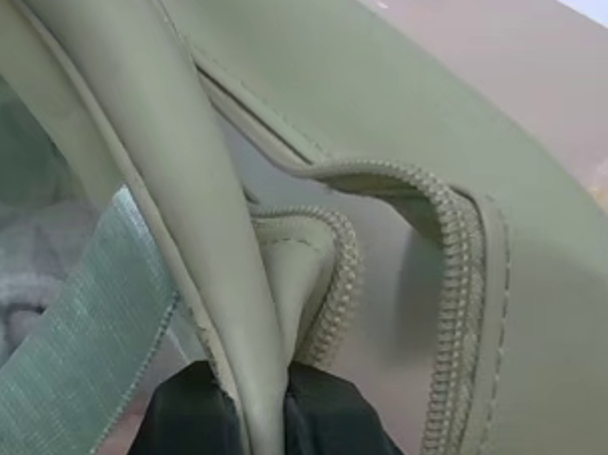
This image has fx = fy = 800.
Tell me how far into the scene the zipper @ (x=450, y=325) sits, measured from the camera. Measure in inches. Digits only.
4.0
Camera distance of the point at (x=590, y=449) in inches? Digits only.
4.6
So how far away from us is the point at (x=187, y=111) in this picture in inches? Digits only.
4.0
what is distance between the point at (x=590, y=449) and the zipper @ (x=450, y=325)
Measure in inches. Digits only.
1.3
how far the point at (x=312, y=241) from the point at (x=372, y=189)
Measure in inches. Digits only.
0.6
